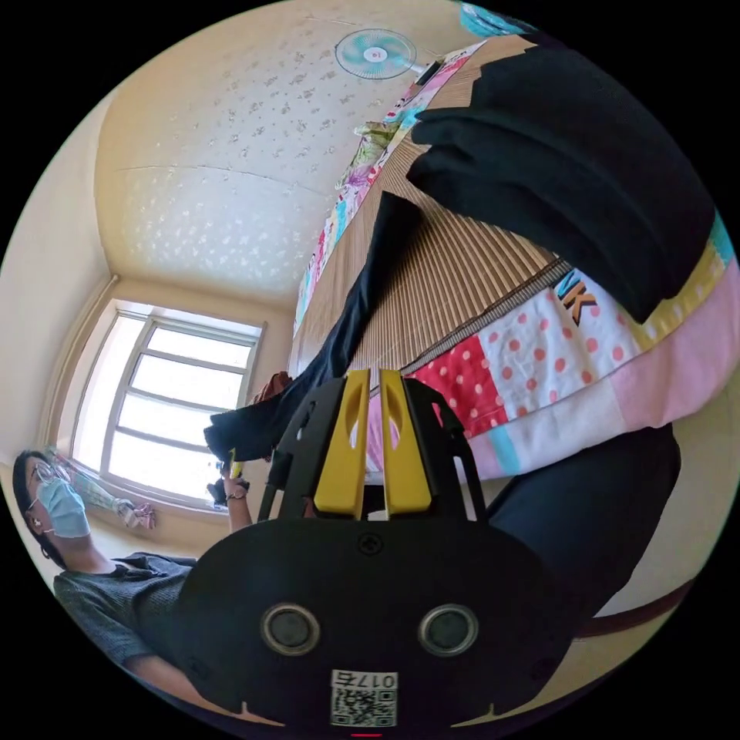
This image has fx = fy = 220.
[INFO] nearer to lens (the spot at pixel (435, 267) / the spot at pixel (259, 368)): spot at pixel (435, 267)
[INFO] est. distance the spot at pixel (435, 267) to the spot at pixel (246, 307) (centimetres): 232
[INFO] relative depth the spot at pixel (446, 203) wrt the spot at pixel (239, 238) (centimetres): -118
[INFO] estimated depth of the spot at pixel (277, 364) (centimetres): 198
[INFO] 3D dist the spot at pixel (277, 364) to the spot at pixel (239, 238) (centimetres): 120
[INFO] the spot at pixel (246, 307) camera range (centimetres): 201
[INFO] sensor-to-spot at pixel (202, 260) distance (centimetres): 149
